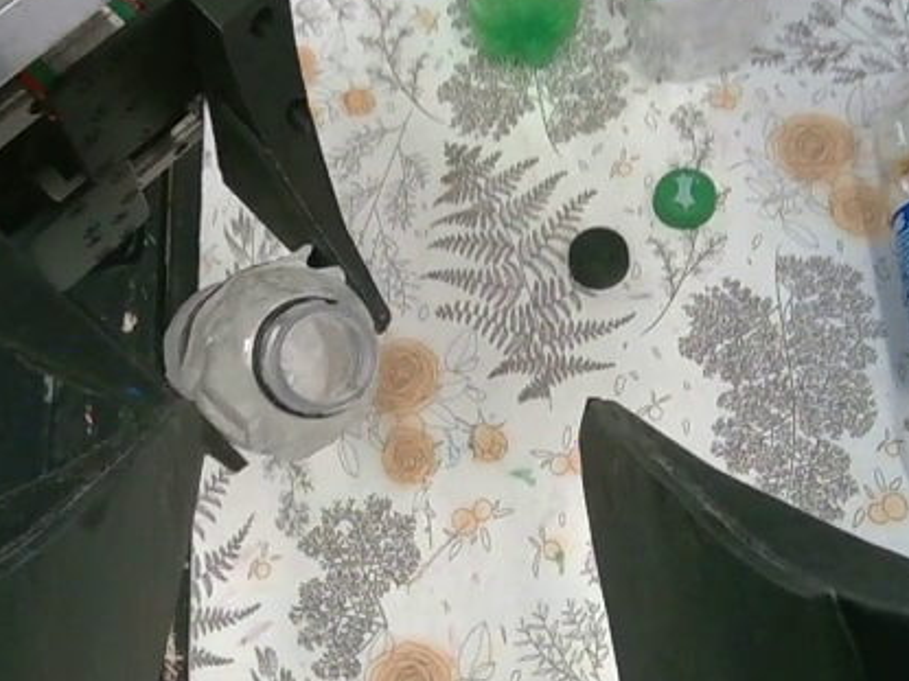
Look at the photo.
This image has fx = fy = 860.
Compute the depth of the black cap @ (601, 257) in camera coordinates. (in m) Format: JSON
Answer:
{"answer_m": 0.425}
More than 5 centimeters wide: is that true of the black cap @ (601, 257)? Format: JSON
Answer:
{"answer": false}
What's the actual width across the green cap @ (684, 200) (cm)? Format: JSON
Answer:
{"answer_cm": 3.0}
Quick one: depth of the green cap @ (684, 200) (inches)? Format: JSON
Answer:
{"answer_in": 16.6}
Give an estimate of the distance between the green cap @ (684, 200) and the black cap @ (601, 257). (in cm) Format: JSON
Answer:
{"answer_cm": 4.9}
